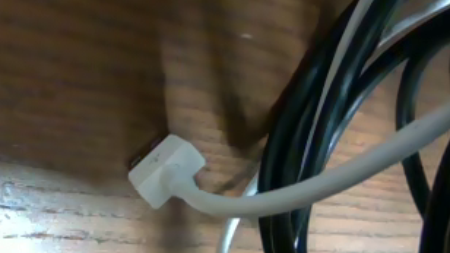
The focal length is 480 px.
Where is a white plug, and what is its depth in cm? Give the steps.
Pixel: (177, 154)
Opposite edges: (139, 193), (192, 145)
Span in pixels = √((192 - 139)² + (193 - 145)²) = 72 px
Real span ≈ 1.7 cm
Depth = focal length · real span / span in pixels = 480 · 1.7 / 72 = 11.3 cm
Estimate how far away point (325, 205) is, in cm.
15.4
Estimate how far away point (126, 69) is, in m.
0.10
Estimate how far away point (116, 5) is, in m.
0.10
